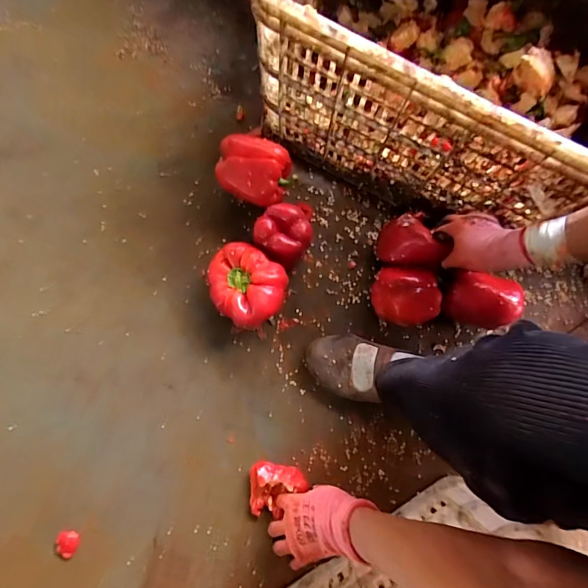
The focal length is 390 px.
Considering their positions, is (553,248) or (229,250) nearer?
(553,248)

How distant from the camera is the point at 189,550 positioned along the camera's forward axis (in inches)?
23.24

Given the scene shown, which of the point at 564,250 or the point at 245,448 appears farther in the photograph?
the point at 245,448

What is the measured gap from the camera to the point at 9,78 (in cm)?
71.4

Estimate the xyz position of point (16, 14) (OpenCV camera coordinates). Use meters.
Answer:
(-0.557, -0.562, 0.771)

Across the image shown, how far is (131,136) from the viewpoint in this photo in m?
0.71

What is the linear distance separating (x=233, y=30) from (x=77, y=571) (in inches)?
37.87

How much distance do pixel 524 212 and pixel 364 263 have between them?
0.25 metres

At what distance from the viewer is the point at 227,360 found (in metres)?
0.63

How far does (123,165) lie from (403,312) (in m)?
0.56

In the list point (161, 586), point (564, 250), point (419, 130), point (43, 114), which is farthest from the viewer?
point (43, 114)

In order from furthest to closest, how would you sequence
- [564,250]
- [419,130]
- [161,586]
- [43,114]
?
[43,114]
[161,586]
[419,130]
[564,250]

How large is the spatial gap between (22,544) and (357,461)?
0.52 meters

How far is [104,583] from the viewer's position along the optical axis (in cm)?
58.1

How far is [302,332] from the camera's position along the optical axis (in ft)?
2.12

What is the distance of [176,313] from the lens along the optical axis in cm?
64.4

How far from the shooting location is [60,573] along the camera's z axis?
580mm

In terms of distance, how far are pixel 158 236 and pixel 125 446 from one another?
1.146ft

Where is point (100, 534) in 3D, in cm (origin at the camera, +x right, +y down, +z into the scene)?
(-29.6, 36.8, 59.1)

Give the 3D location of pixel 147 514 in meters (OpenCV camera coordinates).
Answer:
(-0.228, 0.342, 0.600)

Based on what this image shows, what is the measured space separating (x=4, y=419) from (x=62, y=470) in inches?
4.83

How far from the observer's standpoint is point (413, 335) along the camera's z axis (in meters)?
0.65
